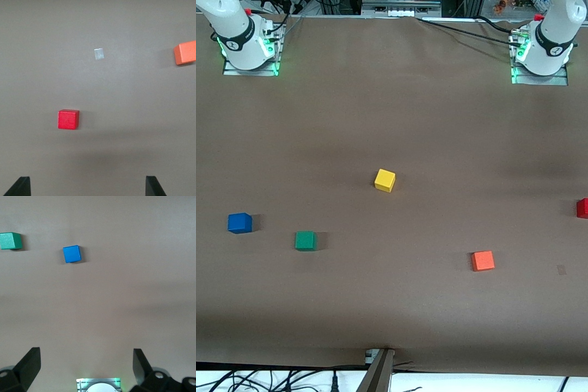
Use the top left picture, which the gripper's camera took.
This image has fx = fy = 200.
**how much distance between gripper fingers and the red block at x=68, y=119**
37.5 cm

